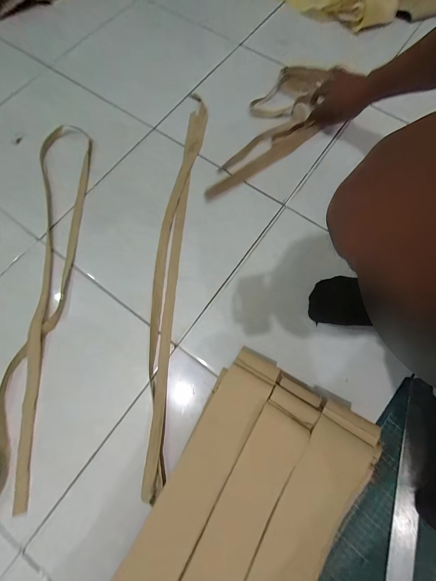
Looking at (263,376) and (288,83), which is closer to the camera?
(263,376)

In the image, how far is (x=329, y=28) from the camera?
65.6cm

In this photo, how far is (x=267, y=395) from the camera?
349 millimetres

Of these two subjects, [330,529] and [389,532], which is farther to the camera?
[389,532]

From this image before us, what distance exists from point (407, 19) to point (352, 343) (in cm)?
96.7

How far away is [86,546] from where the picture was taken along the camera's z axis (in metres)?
0.381

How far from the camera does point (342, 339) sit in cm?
47.8

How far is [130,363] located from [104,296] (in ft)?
0.501

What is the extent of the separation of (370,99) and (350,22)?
1.367 feet

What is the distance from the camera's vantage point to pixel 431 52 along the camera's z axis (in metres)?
0.347

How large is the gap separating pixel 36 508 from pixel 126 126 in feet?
2.928

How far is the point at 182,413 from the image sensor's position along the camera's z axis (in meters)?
0.431

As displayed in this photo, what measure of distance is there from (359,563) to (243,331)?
40.3 cm

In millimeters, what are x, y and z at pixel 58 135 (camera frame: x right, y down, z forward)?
(-407, -396, 608)

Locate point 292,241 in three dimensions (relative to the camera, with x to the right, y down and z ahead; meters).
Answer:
(0.168, -0.110, 0.535)

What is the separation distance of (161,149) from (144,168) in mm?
70

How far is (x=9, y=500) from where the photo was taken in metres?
0.406

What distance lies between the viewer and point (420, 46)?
0.360 m

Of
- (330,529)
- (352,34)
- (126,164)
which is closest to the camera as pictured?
(330,529)

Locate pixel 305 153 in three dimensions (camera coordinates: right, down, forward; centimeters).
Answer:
(22.4, -35.2, 61.2)

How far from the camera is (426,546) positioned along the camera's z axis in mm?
383

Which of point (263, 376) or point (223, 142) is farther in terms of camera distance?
point (223, 142)

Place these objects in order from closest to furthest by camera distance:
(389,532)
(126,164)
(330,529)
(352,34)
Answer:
(330,529), (389,532), (126,164), (352,34)
